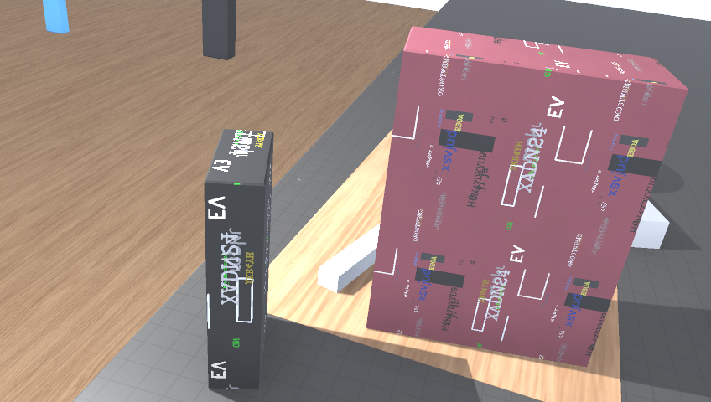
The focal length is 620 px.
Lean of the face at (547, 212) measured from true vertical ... 0 degrees
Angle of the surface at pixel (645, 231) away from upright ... 0 degrees
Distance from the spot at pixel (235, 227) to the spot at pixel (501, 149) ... 13 cm
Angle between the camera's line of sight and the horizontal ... 28 degrees
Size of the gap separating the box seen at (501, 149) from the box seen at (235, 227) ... 6 cm
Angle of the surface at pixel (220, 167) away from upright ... 90 degrees
